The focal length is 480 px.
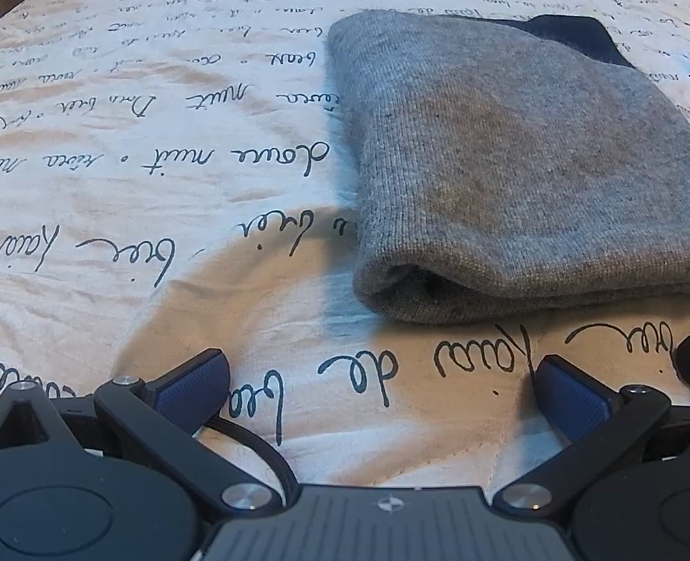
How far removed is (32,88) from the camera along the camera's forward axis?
294 mm

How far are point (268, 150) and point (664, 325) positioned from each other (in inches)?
7.46

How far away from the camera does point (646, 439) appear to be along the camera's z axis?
0.073 m

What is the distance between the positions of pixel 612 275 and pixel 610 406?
0.065m

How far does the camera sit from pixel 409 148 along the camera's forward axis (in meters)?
0.155

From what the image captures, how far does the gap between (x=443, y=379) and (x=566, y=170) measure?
0.327ft

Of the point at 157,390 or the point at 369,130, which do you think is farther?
the point at 369,130

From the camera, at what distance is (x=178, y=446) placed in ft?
0.248

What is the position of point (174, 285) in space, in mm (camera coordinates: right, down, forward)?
(-57, 2, 153)

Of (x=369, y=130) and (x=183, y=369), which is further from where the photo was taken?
(x=369, y=130)

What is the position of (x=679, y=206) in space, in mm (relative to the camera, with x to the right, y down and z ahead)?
(137, -28, 159)

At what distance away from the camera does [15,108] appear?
0.902 ft

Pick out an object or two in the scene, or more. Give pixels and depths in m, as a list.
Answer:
- grey knitted garment (555,175): 0.171 m
- white bedspread (139,175): 0.210 m

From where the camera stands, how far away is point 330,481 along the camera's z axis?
12.0 cm

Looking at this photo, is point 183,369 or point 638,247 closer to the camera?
point 183,369

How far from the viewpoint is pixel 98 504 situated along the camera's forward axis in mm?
57

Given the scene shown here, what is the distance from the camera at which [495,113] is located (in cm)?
18.4

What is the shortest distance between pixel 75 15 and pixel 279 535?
63.0cm
